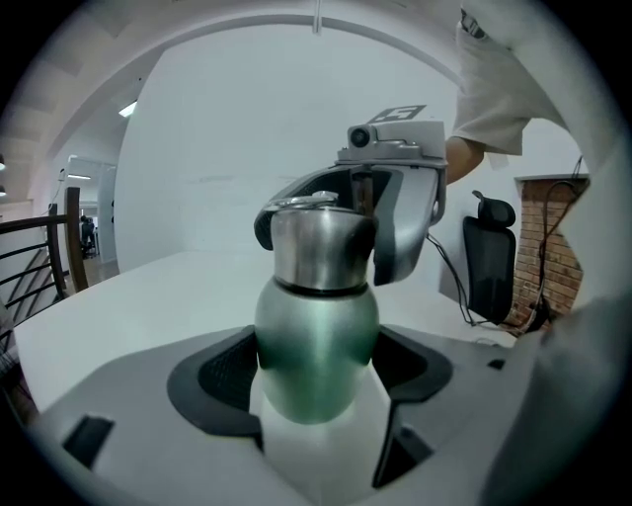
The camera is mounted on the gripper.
Q1. does the travel cup at (317, 340) sit closer to the lens than the surface at (266, 175) does
(Y/N)
A1. Y

Q2. What's the range from the camera to the surface at (247, 273) (centimeters)? Reply in plain English.
A2. Looks like 35.6 cm.

Q3. What is the distance between the camera and the surface at (243, 338) (centimeters)? Reply in plain English.
A3. 7.9 cm, roughly.

